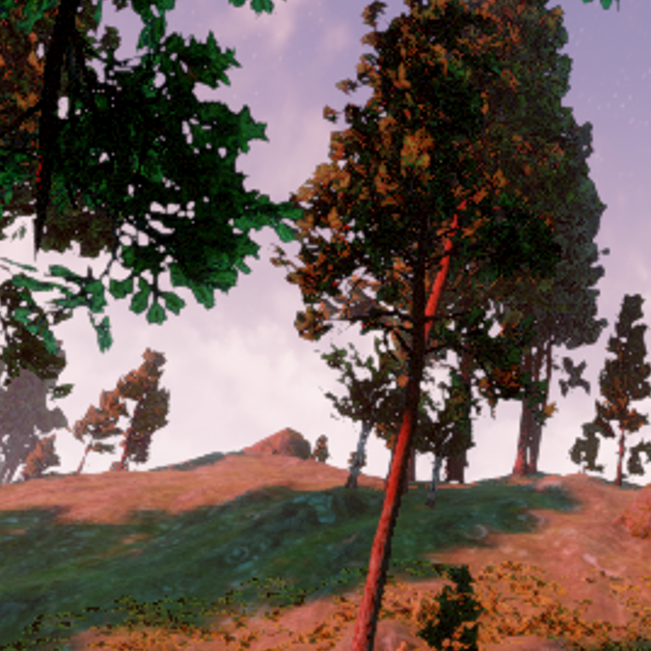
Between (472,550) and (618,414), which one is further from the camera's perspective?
(618,414)

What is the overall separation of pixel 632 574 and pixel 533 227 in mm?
21095

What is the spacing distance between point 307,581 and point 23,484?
128 ft

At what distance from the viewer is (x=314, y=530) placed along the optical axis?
145ft

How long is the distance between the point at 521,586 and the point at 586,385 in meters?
41.2

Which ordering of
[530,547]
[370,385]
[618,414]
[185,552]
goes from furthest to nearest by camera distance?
[618,414] > [370,385] > [185,552] > [530,547]

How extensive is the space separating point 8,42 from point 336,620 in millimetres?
30251

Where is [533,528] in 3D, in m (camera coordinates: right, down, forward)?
(11.77, 11.25, 42.39)

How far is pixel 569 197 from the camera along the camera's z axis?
193 ft

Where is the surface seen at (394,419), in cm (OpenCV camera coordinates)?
(505, 618, 5240)

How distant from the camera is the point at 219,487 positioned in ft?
183

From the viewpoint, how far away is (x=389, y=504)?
23.0m

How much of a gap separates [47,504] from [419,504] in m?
23.9

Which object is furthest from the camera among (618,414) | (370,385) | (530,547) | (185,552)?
(618,414)

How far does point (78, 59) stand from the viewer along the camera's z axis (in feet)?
18.1

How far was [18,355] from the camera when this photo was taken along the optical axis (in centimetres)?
3987

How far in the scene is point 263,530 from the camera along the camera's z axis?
44304 millimetres

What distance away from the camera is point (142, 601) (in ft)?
122

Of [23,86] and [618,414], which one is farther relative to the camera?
[618,414]

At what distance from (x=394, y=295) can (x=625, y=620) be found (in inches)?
706

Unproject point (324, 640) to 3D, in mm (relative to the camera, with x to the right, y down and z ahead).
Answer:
(294, 11596, 30078)

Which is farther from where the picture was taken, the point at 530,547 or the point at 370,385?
the point at 370,385

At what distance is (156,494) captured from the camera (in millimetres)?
55592
